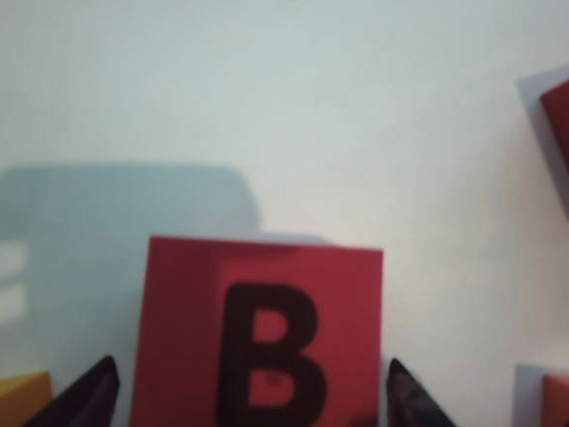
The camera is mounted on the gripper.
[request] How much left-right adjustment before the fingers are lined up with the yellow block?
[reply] left by 6.5 cm
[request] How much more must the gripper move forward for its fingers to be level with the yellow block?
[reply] 1.0 cm
